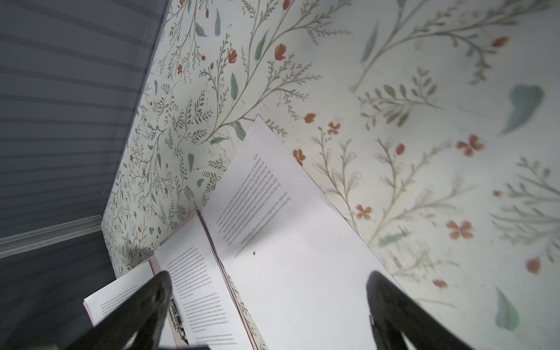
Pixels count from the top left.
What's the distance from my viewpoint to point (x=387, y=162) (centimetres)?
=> 15.9 cm.
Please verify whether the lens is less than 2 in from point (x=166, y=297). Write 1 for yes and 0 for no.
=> 0
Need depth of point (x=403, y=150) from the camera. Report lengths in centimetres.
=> It's roughly 15.2 cm from the lens.
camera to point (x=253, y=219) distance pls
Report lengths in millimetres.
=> Around 261 mm.
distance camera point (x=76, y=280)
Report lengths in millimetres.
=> Approximately 710 mm.
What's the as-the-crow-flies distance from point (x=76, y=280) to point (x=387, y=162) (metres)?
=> The distance is about 1.040 m.
